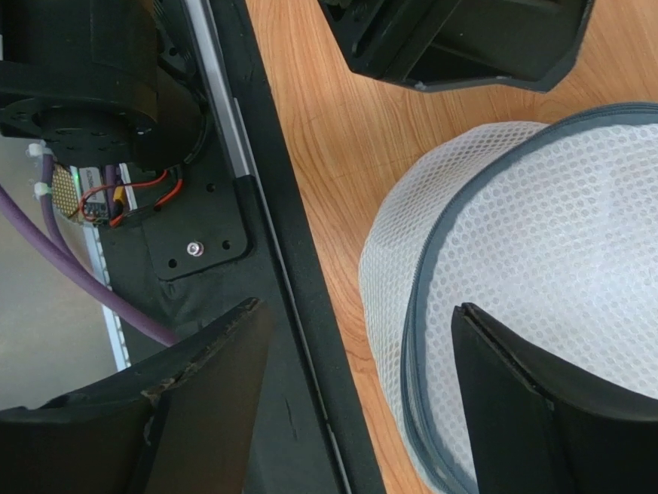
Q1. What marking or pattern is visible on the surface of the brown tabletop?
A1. A wood grain pattern

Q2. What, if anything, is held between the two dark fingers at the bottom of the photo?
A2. Nothing appears to be held between the two fingers.

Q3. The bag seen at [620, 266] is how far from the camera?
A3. 17.9 centimeters

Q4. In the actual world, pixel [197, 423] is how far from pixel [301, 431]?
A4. 24.3 centimeters

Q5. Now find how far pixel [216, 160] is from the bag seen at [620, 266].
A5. 24.9 centimeters

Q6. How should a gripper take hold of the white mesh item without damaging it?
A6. It should pinch the grey rim gently and avoid snagging or tearing the mesh.

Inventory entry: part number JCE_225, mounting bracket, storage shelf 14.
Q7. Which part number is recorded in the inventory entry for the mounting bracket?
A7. The recorded part number is JCE_225.

